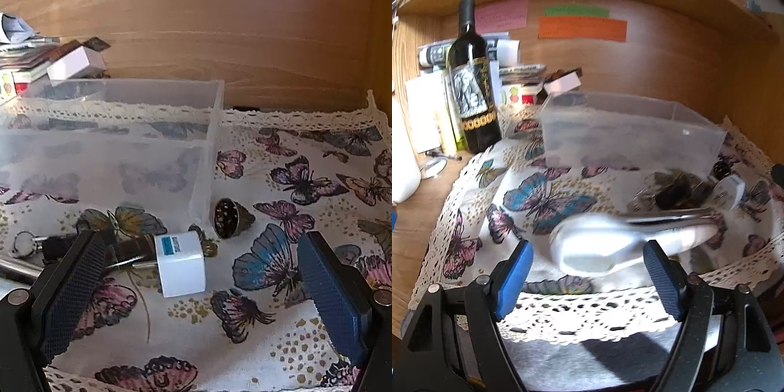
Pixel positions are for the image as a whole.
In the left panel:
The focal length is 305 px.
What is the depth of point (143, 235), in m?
0.237
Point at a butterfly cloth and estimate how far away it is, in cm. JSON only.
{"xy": [331, 227], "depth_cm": 24.0}
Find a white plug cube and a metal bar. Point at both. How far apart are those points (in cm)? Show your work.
White plug cube: at (180, 264), depth ≈ 17.6 cm
Metal bar: at (10, 267), depth ≈ 18.7 cm
Offset in the image plane ≈ 13.3 cm
Depth offset = 18.7 − 17.6 = 1.1 cm
Distance = √(offset in the image plane² + depth offset²) = √(13.3² + 1.1²) = 13.3 cm
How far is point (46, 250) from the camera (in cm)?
20.4
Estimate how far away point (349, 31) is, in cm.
40.5
